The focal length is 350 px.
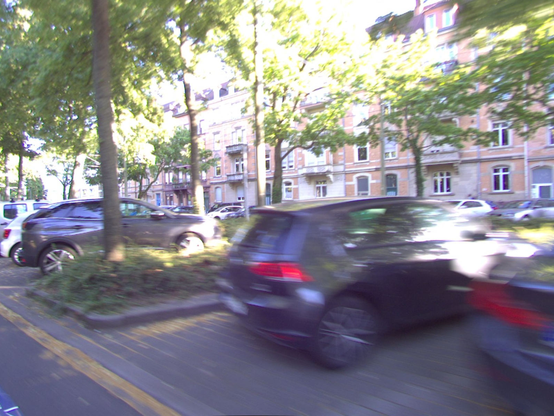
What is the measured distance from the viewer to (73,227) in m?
6.82

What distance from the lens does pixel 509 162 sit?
29633 millimetres

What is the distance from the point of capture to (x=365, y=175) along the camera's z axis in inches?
1448

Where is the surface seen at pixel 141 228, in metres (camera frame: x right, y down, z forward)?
(-2.98, 0.45, 7.41)

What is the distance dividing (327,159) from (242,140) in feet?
45.3

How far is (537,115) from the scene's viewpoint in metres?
17.1

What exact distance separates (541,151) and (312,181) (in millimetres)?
20515

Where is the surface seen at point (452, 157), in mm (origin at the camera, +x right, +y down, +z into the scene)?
(15227, -4232, 31054)

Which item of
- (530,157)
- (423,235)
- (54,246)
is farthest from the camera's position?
(530,157)

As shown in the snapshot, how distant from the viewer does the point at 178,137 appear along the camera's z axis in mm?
38213

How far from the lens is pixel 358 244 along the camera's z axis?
3.06m

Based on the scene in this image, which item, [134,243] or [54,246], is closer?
[134,243]

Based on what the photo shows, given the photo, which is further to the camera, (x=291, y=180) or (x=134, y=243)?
(x=291, y=180)

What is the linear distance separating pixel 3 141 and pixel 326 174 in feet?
94.5

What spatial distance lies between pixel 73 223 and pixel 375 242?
6310 millimetres

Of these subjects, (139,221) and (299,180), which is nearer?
(139,221)

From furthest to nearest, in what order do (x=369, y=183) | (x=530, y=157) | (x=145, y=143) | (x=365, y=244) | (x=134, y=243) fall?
(x=145, y=143) → (x=369, y=183) → (x=530, y=157) → (x=134, y=243) → (x=365, y=244)

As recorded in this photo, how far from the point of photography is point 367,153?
36679 millimetres

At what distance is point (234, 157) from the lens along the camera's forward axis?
47.5m

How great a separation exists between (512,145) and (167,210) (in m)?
30.9

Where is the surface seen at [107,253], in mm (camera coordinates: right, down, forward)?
(-3052, 794, 6045)

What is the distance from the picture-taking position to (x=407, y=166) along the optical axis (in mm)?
34066

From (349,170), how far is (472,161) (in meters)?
11.5
